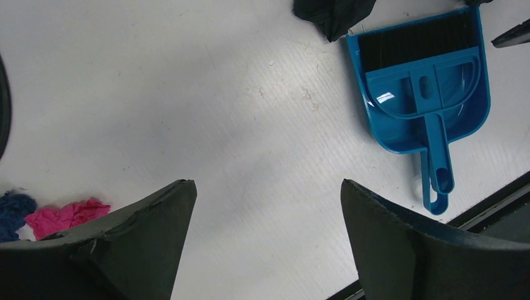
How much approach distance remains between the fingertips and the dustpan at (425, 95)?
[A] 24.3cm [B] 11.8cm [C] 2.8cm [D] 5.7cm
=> B
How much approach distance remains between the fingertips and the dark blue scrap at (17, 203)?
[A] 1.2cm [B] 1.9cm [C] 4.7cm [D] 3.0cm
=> D
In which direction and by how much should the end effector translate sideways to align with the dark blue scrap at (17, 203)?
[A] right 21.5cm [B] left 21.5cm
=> B
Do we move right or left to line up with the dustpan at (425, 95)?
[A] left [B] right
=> B
